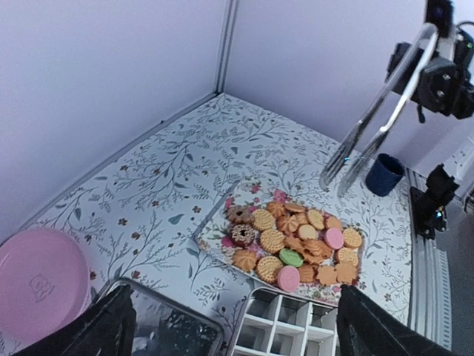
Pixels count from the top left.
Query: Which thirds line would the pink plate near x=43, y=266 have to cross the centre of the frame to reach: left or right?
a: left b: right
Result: b
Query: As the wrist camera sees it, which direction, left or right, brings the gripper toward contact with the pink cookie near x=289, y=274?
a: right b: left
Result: a
